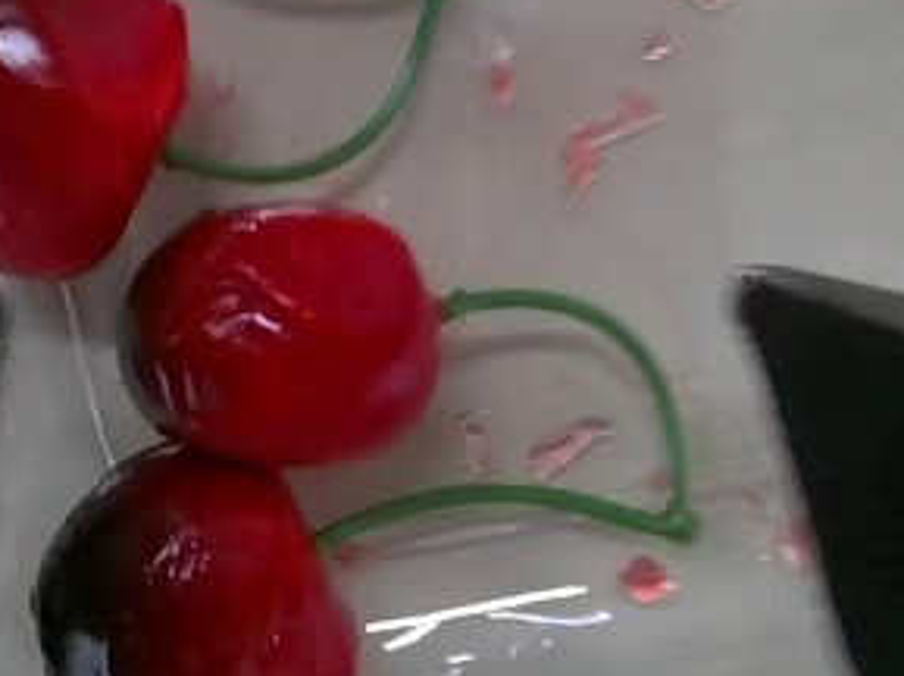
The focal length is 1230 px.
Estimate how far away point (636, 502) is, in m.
0.13
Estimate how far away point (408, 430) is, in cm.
12.3
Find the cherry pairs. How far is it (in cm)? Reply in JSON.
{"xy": [286, 336], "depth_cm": 11.3}
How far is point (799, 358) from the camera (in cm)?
9.5
